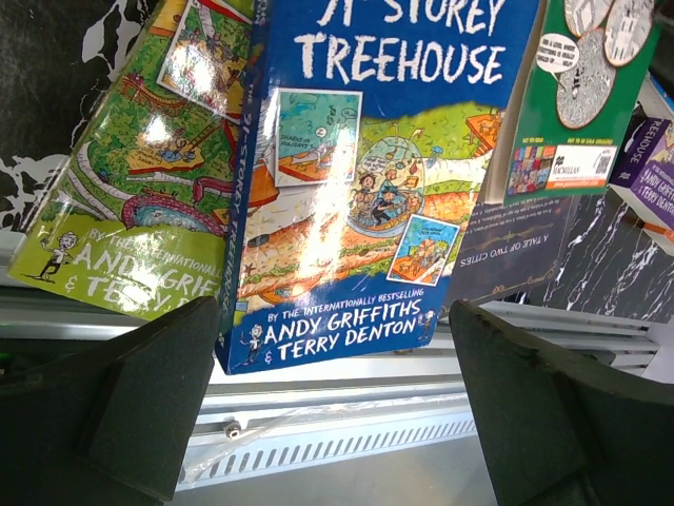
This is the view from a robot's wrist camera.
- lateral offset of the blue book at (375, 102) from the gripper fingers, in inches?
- 0.7 inches to the right, roughly.
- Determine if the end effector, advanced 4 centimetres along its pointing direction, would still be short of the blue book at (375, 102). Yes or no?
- yes
